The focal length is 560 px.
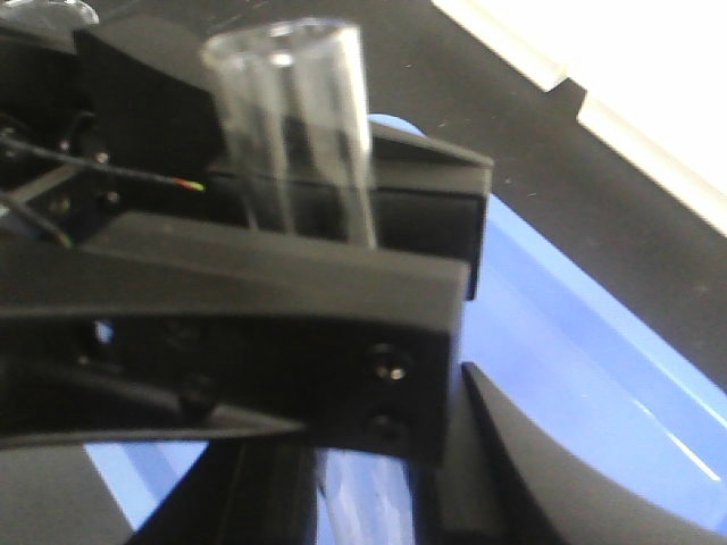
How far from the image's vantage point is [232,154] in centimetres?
9.9

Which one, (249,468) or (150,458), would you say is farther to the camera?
(150,458)

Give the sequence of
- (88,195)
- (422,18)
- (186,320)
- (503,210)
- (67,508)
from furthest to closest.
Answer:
1. (422,18)
2. (503,210)
3. (67,508)
4. (88,195)
5. (186,320)

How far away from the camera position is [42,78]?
12.5 cm

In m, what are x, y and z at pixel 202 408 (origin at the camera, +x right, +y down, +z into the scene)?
(-0.021, 0.020, 0.077)

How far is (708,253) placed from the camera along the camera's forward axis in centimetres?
36.9

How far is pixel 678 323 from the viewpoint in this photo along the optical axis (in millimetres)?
346

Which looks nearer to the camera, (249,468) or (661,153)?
(249,468)

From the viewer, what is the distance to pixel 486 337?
1.106 ft

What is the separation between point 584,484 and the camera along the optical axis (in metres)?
0.068

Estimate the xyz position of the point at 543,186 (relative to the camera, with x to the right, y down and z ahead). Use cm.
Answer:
(12.8, -5.0, 39.3)

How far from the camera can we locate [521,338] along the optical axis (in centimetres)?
33.5

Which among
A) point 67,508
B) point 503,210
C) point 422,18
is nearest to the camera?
point 67,508

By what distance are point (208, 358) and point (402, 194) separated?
0.051 m

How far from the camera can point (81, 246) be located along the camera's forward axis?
0.074 metres

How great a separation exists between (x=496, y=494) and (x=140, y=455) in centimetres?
26.3

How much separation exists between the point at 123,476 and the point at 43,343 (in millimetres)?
240

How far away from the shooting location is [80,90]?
0.125 metres

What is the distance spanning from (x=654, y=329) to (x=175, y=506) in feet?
1.100

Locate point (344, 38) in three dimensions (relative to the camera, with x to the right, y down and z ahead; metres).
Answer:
(-0.002, -0.031, 0.079)

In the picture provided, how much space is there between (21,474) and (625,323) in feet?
1.107

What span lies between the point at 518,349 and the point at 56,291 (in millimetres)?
299

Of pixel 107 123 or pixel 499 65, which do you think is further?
pixel 499 65
